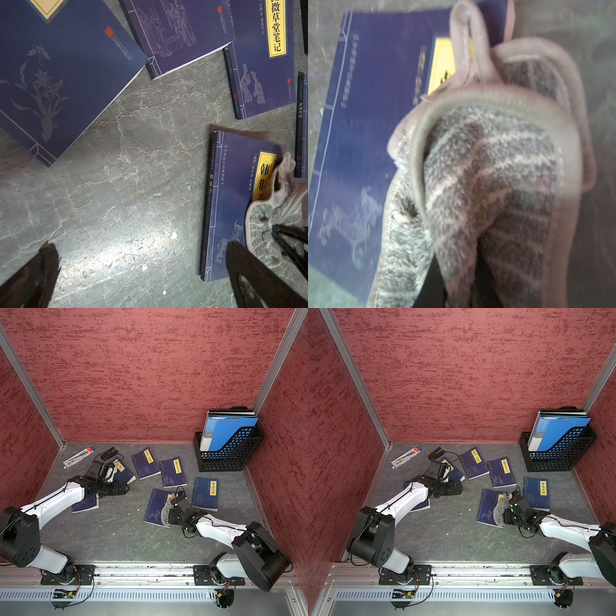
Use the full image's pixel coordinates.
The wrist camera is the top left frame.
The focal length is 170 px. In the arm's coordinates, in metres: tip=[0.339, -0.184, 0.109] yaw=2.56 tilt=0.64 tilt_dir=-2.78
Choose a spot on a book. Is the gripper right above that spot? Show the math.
Book: at (231, 202)
Spot straight below the gripper: (105, 207)
Gap right in the image ≈ 0.176 m
Gap up in the image ≈ -0.010 m (measured parallel to the ground, though from here the point appears above the landing spot)
Image right, in the arm's axes = (cos(yaw), sin(yaw)) = (cos(2.56), sin(2.56)) = (-0.836, 0.549)
Image up, in the arm's axes = (-sin(yaw), cos(yaw)) = (-0.549, -0.836)
Move = gap right × image right + gap up × image up = 0.176 × (-0.836, 0.549) + (-0.010) × (-0.549, -0.836) = (-0.142, 0.105) m
Target = tip + move = (0.339, -0.184) + (-0.142, 0.105) = (0.197, -0.079) m
Distance to move = √((-0.142)² + 0.105²) = 0.177 m
Lined up (within 0.02 m)? 0.177 ≥ 0.02, so no
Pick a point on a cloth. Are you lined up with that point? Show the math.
Cloth: at (268, 224)
Spot straight below the gripper: (105, 207)
Gap right in the image ≈ 0.239 m
Gap up in the image ≈ -0.044 m
Image right, in the arm's axes = (cos(yaw), sin(yaw)) = (cos(2.56), sin(2.56)) = (-0.836, 0.549)
Image up, in the arm's axes = (-sin(yaw), cos(yaw)) = (-0.549, -0.836)
Move = gap right × image right + gap up × image up = 0.239 × (-0.836, 0.549) + (-0.044) × (-0.549, -0.836) = (-0.176, 0.168) m
Target = tip + move = (0.339, -0.184) + (-0.176, 0.168) = (0.163, -0.016) m
Distance to move = √((-0.176)² + 0.168²) = 0.243 m
Lined up (within 0.02 m)? 0.243 ≥ 0.02, so no
